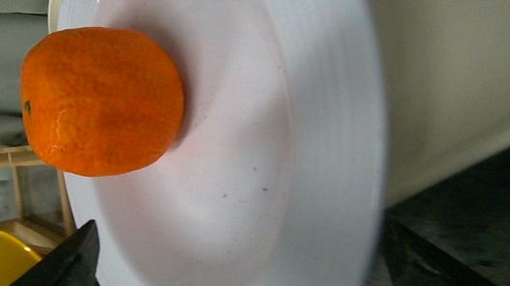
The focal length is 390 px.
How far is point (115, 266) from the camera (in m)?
0.218
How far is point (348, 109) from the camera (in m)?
0.093
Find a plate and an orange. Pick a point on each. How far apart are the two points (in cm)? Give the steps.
Plate: at (238, 241), depth ≈ 16.3 cm
Orange: at (103, 95), depth ≈ 15.1 cm
Difference across the image ≈ 8.1 cm
Depth difference = 16.3 - 15.1 = 1.2 cm
Distance = √(difference across the image² + depth difference²) = √(8.1² + 1.2²) = 8.2 cm
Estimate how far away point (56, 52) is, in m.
0.155
